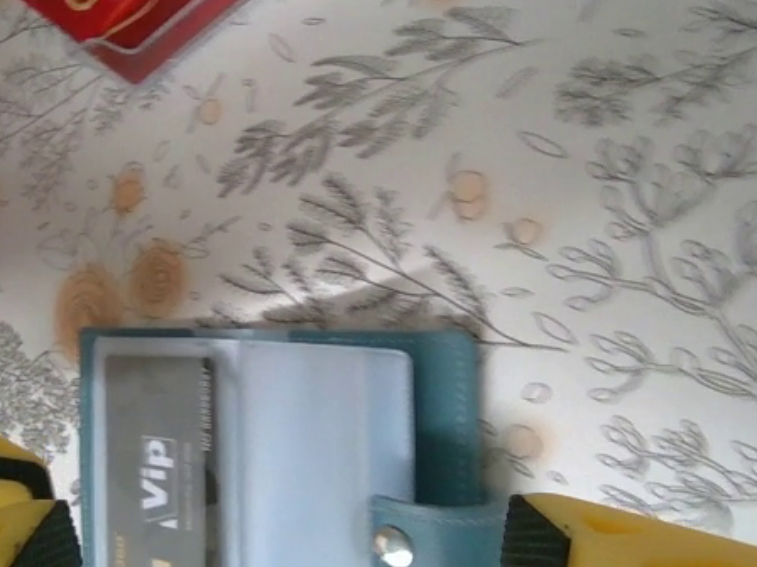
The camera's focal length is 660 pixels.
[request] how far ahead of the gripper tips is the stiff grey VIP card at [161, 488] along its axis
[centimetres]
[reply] 10.5
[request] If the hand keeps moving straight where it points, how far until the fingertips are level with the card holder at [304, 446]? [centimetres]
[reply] 8.1
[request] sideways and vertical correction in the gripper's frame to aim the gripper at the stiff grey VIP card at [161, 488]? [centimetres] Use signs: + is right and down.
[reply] -4.2, 9.0
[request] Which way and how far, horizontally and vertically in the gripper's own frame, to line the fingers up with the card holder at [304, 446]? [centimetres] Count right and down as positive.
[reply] 0.6, 5.2
